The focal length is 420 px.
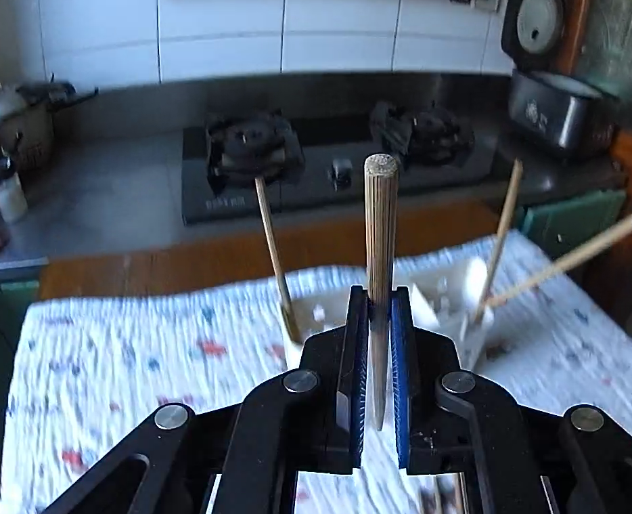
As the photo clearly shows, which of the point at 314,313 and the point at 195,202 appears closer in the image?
the point at 314,313

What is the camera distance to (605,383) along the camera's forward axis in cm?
40.9

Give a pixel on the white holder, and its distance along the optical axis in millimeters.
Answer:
[469, 290], 401 millimeters

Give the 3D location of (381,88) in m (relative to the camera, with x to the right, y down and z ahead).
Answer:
(0.182, -0.486, 1.127)

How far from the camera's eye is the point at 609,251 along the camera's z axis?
1.045 m

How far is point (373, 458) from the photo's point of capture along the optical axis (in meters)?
0.373

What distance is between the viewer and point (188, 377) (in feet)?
1.469

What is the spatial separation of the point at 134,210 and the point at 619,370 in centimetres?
81.7

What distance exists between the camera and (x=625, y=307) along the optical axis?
1.175 m

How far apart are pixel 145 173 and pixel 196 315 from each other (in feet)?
1.481

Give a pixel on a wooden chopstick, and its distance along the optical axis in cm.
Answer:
(379, 223), 10.7 cm

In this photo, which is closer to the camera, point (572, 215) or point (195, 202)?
point (195, 202)

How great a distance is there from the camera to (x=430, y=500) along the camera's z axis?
0.331 metres

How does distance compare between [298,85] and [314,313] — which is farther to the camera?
[298,85]

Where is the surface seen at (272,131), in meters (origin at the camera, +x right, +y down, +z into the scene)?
(-0.101, -0.274, 0.890)

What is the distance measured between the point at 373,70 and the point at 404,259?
2.402ft

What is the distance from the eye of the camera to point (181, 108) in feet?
3.316

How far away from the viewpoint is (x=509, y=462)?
0.182 ft

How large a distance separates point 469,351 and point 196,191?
0.588 m
